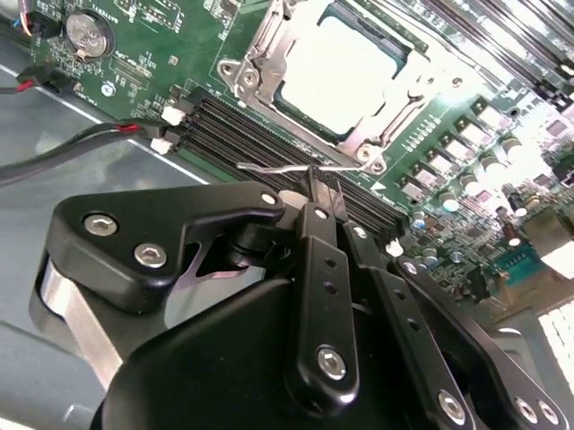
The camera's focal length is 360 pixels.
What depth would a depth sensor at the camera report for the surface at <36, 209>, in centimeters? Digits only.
15

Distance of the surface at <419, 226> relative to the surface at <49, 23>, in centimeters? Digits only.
22

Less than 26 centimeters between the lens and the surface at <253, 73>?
Yes

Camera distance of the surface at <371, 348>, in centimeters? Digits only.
8

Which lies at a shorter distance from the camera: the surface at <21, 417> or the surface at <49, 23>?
surface at <21, 417>

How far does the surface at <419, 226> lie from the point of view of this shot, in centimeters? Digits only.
20

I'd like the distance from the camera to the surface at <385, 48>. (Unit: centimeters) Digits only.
15

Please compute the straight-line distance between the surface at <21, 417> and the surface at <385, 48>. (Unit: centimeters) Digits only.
19

